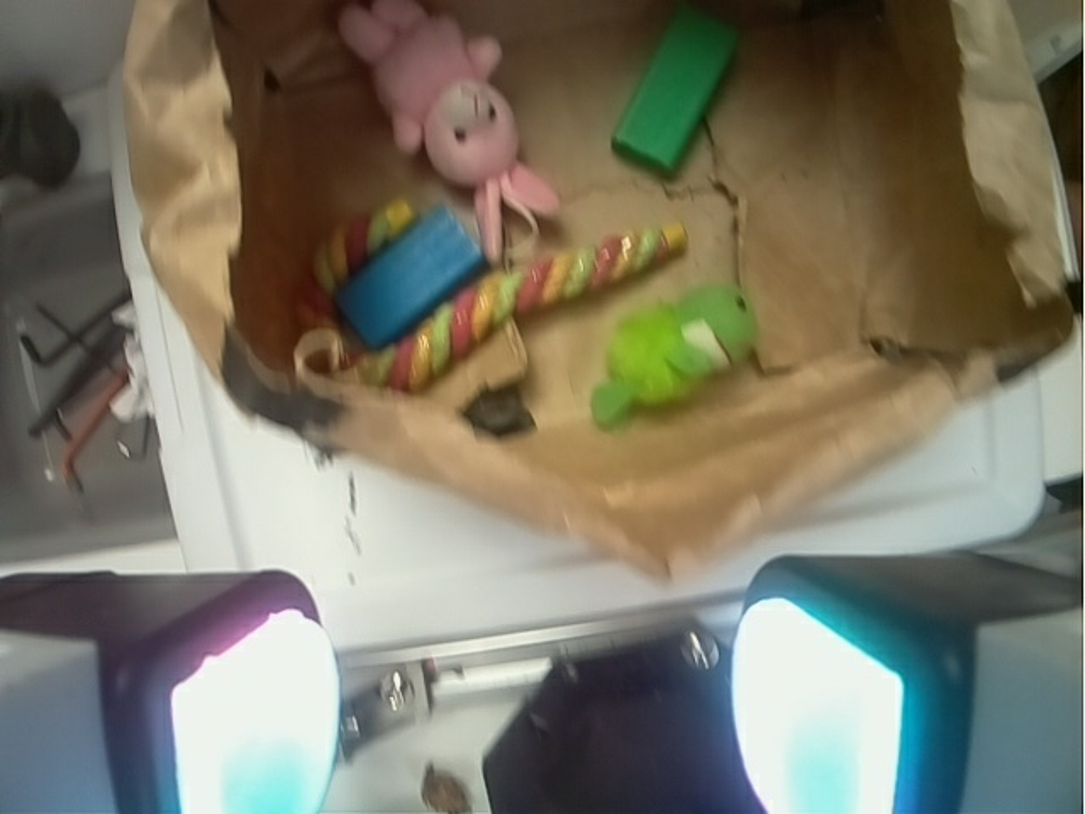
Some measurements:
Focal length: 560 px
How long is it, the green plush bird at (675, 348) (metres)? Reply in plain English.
End to end, the green plush bird at (675, 348) spans about 0.061 m.
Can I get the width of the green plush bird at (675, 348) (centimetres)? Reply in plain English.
The estimated width of the green plush bird at (675, 348) is 3.6 cm.
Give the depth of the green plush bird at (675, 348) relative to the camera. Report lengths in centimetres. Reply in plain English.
The green plush bird at (675, 348) has a depth from the camera of 20.8 cm.
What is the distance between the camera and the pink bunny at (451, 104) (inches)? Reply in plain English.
Along the camera's viewing axis, the pink bunny at (451, 104) is 7.8 in out.
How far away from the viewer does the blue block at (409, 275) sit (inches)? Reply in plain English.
The blue block at (409, 275) appears at a camera distance of 8.8 in.
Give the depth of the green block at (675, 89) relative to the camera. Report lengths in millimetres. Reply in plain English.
The depth of the green block at (675, 89) is 220 mm.
